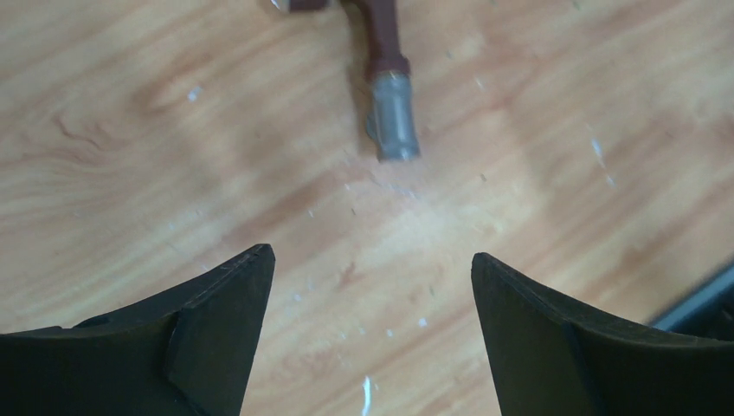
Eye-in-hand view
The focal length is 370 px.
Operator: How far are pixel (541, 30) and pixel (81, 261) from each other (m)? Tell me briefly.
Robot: roughly 0.331 m
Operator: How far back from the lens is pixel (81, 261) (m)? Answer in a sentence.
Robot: I'd say 0.218 m.
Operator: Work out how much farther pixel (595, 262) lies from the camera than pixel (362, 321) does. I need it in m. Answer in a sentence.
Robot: It's 0.042 m farther away.
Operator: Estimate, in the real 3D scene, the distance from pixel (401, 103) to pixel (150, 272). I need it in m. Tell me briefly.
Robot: Just about 0.183 m.
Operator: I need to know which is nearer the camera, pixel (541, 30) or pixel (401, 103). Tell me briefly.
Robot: Pixel (401, 103), it seems.
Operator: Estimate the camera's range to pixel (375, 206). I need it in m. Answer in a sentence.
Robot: That's 0.255 m.
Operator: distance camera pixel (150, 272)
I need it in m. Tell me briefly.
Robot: 0.229 m or so.
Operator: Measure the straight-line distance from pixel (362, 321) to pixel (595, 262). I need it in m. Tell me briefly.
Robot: ~0.204 m
